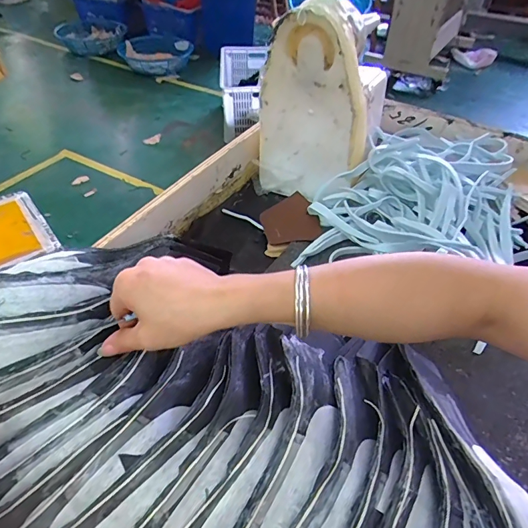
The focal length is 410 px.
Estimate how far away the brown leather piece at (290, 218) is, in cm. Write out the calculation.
Endpoints: (268, 243), (317, 217)
Real size ≈ 7.7 cm
Size in pixels = √((317 - 268)² + (243 - 217)²) = 55 px
Distance = focal length · real size / size in pixels = 410 · 7.7 / 55 = 57.4 cm
